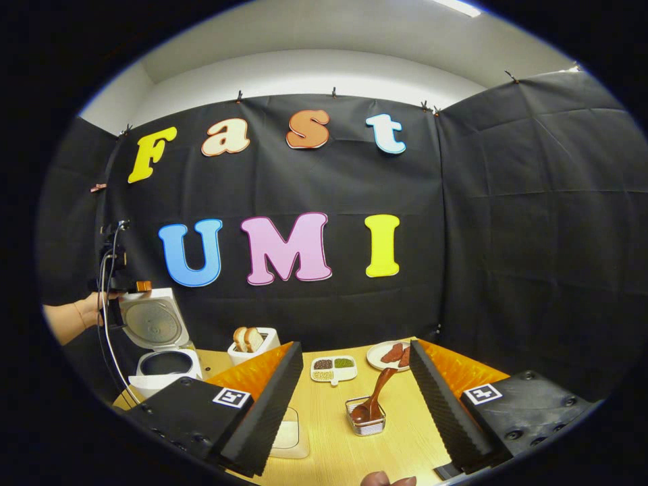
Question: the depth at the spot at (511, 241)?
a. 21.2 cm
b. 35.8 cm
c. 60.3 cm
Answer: c. 60.3 cm

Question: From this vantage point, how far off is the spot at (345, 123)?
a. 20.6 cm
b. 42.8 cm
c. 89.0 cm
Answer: c. 89.0 cm

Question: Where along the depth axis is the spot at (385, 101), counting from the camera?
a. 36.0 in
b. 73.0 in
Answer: a. 36.0 in

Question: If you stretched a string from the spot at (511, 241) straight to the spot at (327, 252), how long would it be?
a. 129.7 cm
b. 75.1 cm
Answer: b. 75.1 cm

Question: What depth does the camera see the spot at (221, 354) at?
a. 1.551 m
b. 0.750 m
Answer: b. 0.750 m

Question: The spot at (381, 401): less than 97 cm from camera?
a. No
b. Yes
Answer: b. Yes

